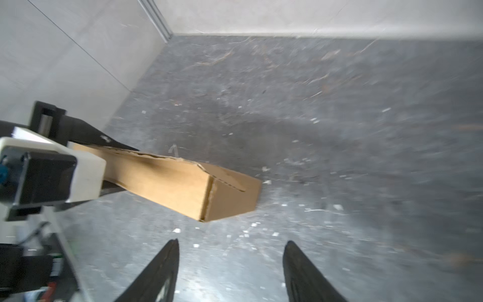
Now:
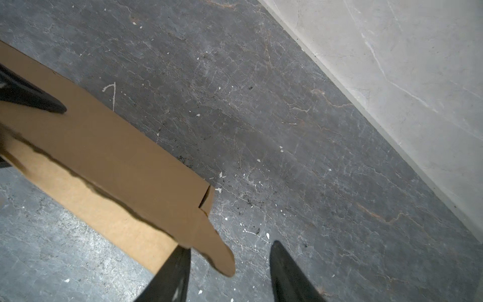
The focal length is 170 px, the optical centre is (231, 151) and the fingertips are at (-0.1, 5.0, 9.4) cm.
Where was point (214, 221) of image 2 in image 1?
[273, 211]
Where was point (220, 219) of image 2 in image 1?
[278, 207]
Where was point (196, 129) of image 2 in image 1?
[232, 144]
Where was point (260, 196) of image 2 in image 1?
[312, 171]
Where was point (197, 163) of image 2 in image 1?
[242, 168]
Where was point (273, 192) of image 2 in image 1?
[324, 162]
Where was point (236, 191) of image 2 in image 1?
[284, 177]
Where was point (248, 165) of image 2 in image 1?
[287, 149]
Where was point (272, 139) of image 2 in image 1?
[301, 117]
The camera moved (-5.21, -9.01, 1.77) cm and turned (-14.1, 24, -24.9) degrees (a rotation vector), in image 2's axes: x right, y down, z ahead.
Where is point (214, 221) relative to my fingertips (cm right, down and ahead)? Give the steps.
Match in image 1: (273, 211)
Lens distortion: small
With the camera's turn undone = (273, 211) rotated by (14.1, -24, 24.9) degrees = (183, 164)
Parallax in y = 164 − 221 = -57 px
Pixels from centre = 164 − 151 = 13 px
Depth = (focal length × move down − pixels from centre × move ahead) ÷ parallax = (170 × (-9.01) − 13 × 1.77) ÷ (-57) = (-1531.7 − 23.01) ÷ (-57) = -1554.71 ÷ (-57) = 27.3 cm
Right of the camera ≈ -2.6 cm
Down from the camera ≈ 10.6 cm
From the fingertips = (right, down, depth) − fingertips = (-2.6, 10.6, 27.3) − (-0.1, 5.0, 9.4) = (-2.5, 5.6, 17.9) cm
Between the fingers? no
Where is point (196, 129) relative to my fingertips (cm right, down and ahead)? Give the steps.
Match in image 1: (232, 144)
Lens distortion: small
With the camera's turn undone = (232, 144) rotated by (14.1, -24, 24.9) degrees = (170, 83)
Parallax in y = 83 − 129 = -46 px
Pixels from centre = 83 − 151 = -68 px
Depth = (focal length × move down − pixels from centre × move ahead) ÷ parallax = (170 × (-9.01) − (-68) × 1.77) ÷ (-46) = (-1531.7 − (-120.36)) ÷ (-46) = -1411.34 ÷ (-46) = 30.7 cm
Right of the camera ≈ -6.2 cm
Down from the camera ≈ -3.7 cm
From the fingertips = (right, down, depth) − fingertips = (-6.2, -3.7, 30.7) − (-0.1, 5.0, 9.4) = (-6.1, -8.7, 21.3) cm
Between the fingers? no
